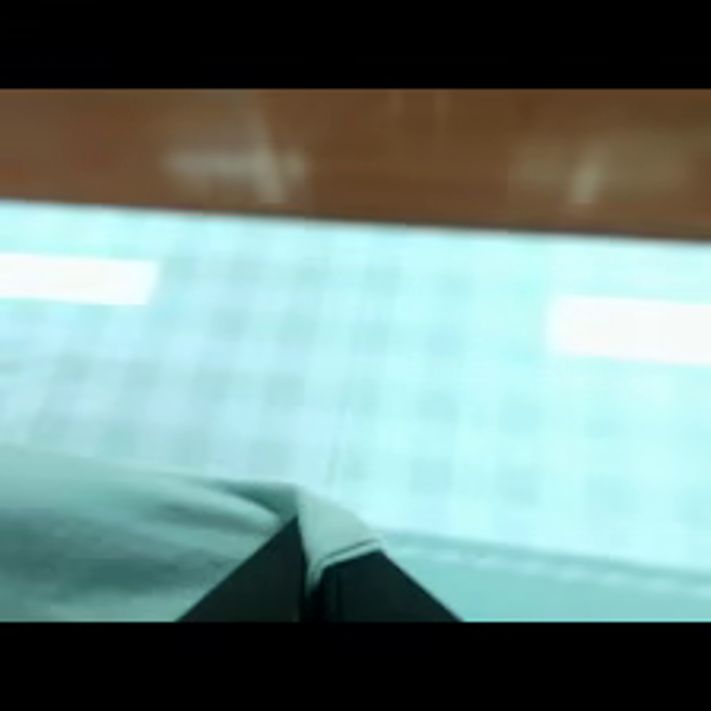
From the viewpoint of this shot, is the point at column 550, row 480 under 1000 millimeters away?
Yes.
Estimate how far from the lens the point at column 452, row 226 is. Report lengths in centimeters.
81.3 centimeters.
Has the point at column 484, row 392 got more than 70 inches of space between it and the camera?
No.
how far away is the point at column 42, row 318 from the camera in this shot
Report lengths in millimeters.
816 millimeters.
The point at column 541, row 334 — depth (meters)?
0.738 meters.
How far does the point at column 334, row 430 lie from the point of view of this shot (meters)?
0.715 meters.
